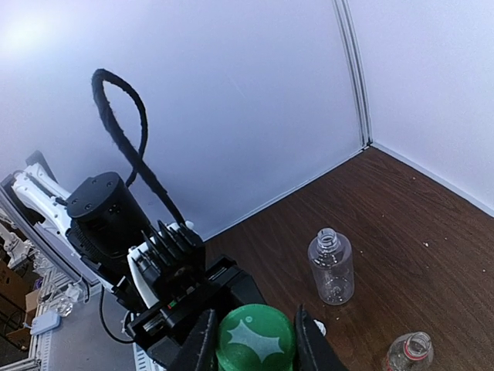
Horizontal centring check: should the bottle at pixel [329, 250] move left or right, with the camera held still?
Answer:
left
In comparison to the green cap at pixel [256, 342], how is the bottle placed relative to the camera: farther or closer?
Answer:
farther
